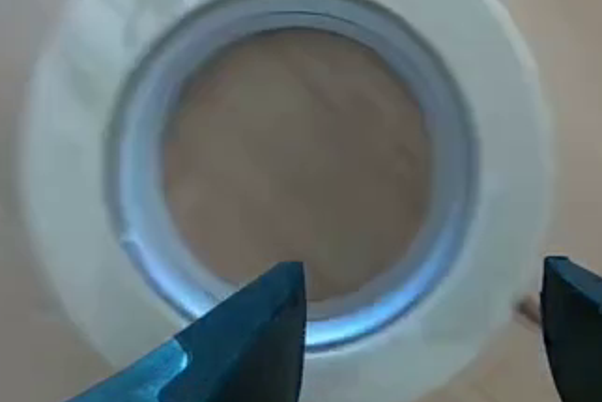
To grasp the tape roll at column 281, row 180, the jaws have to slide left.
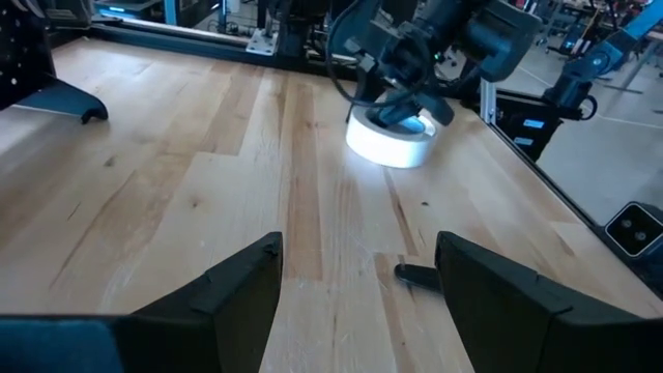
To grasp the tape roll at column 388, row 140, the jaws have to slide right.
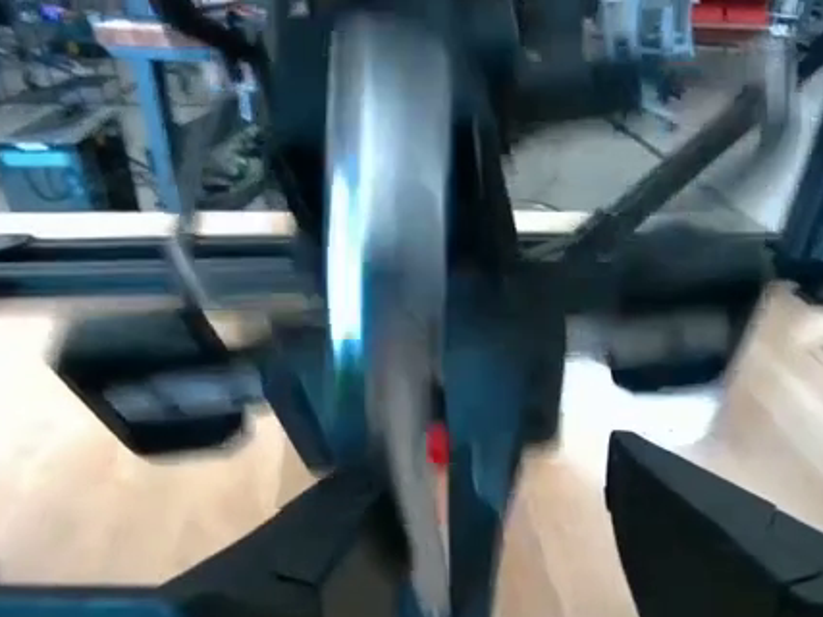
To grasp the wrench at column 380, row 290, the jaws have to slide left.
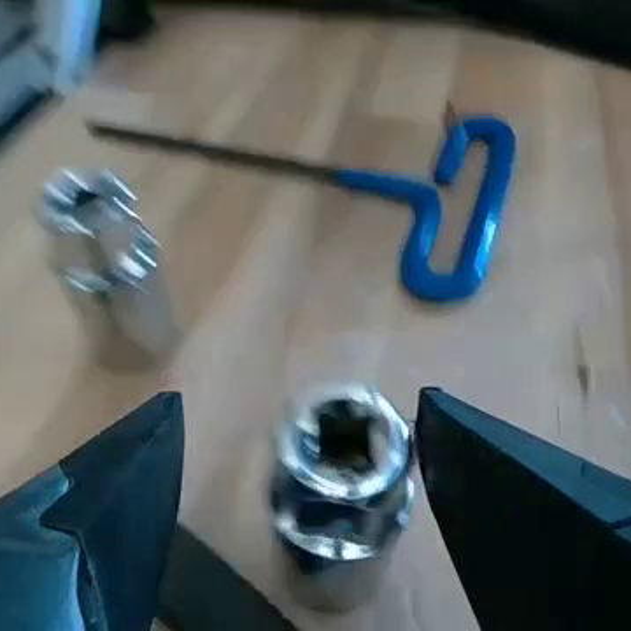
To grasp the hex key at column 460, row 230, the jaws have to slide right.
